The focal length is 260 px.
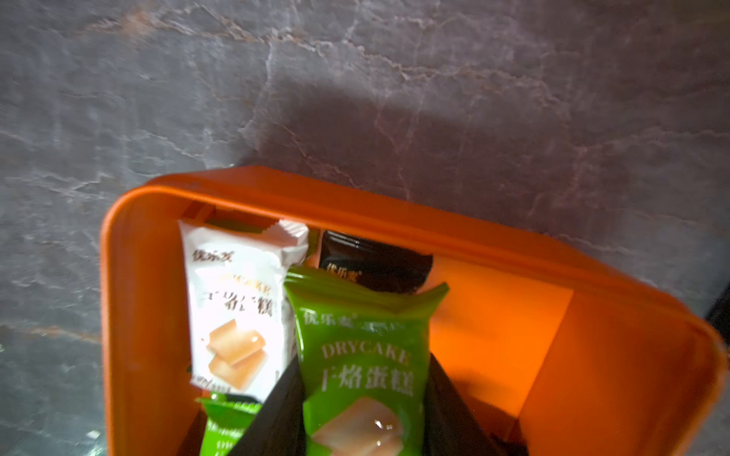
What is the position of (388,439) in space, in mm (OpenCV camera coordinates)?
(8, 59, 75)

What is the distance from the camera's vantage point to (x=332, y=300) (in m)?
0.081

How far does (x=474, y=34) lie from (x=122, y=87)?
0.166 m

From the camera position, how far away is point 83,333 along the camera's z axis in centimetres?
16.0

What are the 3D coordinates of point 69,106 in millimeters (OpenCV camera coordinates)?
(-146, -55, 128)

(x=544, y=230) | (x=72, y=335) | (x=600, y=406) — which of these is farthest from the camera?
(x=72, y=335)

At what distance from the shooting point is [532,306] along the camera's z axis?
0.437 ft

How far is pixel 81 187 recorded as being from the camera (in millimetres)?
138

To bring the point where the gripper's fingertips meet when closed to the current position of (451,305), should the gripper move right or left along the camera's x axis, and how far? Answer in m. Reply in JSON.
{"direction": "right", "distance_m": 0.048}

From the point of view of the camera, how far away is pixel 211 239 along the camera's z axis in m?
0.102

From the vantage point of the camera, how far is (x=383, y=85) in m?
0.116

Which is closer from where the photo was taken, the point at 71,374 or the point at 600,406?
the point at 600,406

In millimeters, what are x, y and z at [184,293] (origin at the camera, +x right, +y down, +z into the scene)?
(-81, 30, 119)

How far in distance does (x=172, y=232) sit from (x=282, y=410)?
77mm

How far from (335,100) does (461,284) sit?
105 millimetres

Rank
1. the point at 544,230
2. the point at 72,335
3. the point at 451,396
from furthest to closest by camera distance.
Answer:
the point at 72,335 → the point at 544,230 → the point at 451,396

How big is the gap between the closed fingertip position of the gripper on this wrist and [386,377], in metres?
0.020

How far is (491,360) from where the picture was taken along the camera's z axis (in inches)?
5.59

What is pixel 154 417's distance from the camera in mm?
120

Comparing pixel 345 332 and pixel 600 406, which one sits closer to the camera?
pixel 345 332

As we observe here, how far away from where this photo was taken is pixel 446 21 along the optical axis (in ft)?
0.358

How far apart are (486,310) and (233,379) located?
0.422ft

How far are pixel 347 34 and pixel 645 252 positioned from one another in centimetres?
17.3

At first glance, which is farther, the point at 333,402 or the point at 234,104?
the point at 234,104

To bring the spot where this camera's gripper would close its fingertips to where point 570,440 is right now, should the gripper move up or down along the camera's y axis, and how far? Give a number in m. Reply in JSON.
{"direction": "down", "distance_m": 0.038}

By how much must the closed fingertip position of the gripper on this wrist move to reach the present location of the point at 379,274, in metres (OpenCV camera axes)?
(0.009, -0.028, 0.029)

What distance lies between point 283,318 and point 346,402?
0.147 feet
